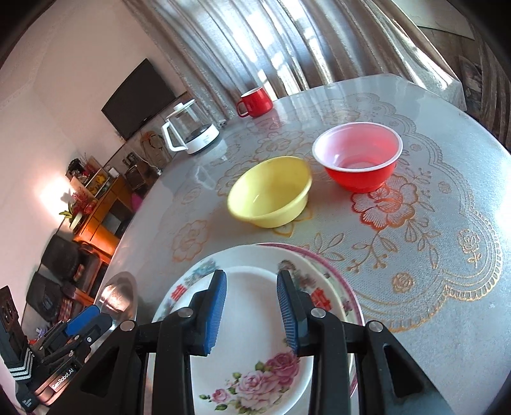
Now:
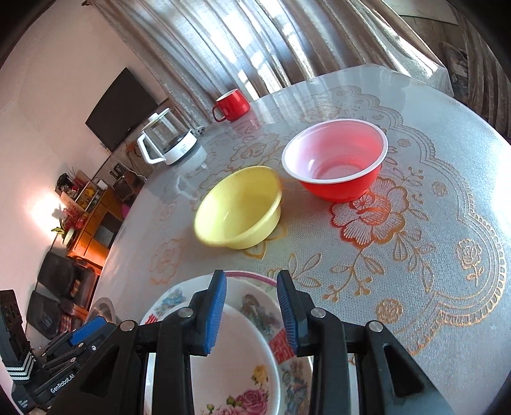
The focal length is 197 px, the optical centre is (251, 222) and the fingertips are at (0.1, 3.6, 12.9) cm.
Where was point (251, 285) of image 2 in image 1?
[288, 252]
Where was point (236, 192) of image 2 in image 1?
[267, 178]
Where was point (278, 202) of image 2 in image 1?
[308, 187]
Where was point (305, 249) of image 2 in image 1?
[330, 229]
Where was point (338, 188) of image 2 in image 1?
[359, 178]
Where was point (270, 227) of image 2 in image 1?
[299, 209]
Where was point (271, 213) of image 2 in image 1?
[302, 196]
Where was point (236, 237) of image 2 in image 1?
[269, 214]
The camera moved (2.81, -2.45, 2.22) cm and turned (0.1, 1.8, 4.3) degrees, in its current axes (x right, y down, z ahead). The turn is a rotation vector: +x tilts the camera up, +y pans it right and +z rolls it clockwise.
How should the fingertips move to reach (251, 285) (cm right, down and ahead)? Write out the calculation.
Match in image 1: (288, 252)
Lens distortion: too large to triangulate
Estimated depth ≈ 14.4 cm
Right of the camera ≈ 0.0 cm
Down from the camera ≈ 4.8 cm
Offset = (right, down, depth) - fingertips = (0.0, 4.8, 14.4) - (0.1, 3.6, 12.9) = (-0.1, 1.2, 1.5) cm
Between the fingers? maybe
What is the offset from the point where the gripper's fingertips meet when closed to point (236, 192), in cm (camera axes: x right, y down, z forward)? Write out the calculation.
Match in image 1: (267, 178)
Lens distortion: small
Corrected for the turn = (267, 178) rotated by (-0.1, -1.8, -4.3) degrees = (257, 178)
Parallax in x = 257 - 236 = 21 px
Pixels from centre = 257 - 251 = 6 px
Depth = (focal length * move right - pixels from centre * move ahead) / parallax = (197 * 2.81 - 6 * 2.22) / 21 = (553.57 - 13.32) / 21 = 540.25 / 21 = 25.7 cm
Right of the camera ≈ -1.9 cm
Down from the camera ≈ -4.1 cm
Offset = (right, down, depth) - fingertips = (-1.9, -4.1, 25.7) - (0.1, 3.6, 12.9) = (-2.0, -7.7, 12.8) cm
Between the fingers? no
